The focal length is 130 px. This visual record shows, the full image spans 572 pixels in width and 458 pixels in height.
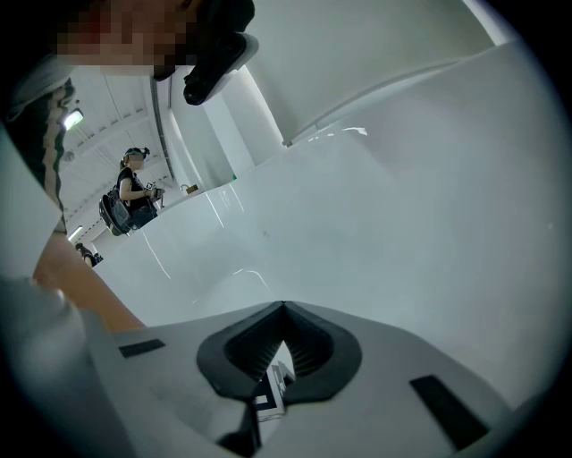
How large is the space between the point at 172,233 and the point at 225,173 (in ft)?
2.117

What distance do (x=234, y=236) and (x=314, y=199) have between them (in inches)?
19.79

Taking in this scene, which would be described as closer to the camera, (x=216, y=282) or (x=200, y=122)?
(x=216, y=282)

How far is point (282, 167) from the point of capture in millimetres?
286

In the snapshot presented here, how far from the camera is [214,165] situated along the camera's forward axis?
1090mm

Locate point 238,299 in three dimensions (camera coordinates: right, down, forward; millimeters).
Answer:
(-199, 276, 504)

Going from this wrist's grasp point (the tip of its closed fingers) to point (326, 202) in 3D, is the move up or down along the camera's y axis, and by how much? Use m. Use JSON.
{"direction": "up", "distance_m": 0.110}

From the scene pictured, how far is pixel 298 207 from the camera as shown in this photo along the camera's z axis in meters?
0.306

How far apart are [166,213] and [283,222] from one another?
0.772 meters

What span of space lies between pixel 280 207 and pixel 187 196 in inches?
45.06

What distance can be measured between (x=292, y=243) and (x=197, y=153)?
1.634 meters

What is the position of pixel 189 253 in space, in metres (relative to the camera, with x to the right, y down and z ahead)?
(-0.551, 0.123, 0.663)

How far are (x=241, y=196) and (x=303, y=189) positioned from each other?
10.66 inches

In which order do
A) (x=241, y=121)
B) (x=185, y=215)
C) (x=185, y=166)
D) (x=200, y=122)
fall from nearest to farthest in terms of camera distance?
1. (x=241, y=121)
2. (x=185, y=215)
3. (x=200, y=122)
4. (x=185, y=166)

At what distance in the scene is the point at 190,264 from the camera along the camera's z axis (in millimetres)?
651

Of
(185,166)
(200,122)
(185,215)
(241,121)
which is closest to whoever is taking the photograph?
(241,121)

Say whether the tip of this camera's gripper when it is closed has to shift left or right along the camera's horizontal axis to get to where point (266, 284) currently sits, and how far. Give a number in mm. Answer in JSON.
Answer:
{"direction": "left", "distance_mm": 72}

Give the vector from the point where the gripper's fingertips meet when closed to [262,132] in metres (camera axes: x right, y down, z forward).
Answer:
(-0.090, -0.446, 0.358)

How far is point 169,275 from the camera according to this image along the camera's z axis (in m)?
0.570

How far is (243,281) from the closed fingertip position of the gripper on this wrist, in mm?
536

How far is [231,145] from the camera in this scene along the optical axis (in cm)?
49.0

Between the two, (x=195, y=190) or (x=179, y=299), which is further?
(x=195, y=190)

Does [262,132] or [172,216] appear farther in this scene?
[172,216]

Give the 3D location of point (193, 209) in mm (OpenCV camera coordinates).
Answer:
(-543, -128, 693)

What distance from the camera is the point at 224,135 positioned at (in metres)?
0.485

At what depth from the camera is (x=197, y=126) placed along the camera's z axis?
945 millimetres

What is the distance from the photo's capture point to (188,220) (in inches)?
26.75
